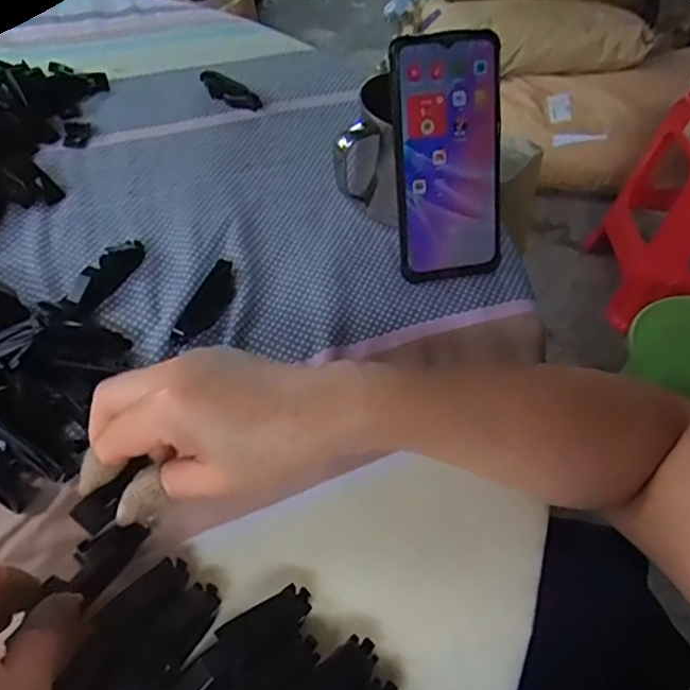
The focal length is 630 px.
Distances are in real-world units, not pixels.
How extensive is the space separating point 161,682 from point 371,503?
126 millimetres

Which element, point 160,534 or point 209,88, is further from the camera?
point 209,88

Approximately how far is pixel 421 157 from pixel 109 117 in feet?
1.104

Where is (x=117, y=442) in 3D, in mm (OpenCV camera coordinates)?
(-101, 43, 282)

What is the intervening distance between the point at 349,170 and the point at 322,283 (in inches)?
4.51

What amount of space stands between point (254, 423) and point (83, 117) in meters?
0.466

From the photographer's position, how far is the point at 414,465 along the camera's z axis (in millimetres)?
338

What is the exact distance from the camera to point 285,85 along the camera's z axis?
26.88 inches

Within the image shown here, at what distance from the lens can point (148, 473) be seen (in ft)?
0.962

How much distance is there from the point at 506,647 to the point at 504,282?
0.859 feet

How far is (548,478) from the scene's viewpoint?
35.9cm

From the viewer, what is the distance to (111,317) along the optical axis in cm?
42.4

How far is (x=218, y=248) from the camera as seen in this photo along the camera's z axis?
1.544 feet

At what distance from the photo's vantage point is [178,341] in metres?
0.404

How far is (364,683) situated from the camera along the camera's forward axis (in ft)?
0.917

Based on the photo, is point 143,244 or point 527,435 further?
point 143,244

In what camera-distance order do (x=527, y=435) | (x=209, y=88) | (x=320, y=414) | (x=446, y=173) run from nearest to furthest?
(x=320, y=414) → (x=527, y=435) → (x=446, y=173) → (x=209, y=88)

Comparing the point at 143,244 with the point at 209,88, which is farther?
the point at 209,88

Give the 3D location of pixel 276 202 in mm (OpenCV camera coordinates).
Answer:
(-56, -117, 517)

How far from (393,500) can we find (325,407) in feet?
0.274

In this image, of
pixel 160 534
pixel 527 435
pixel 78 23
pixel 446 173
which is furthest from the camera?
pixel 78 23

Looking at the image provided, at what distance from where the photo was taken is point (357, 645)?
0.947 feet

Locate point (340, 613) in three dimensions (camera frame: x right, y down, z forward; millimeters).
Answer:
(-2, 130, 305)
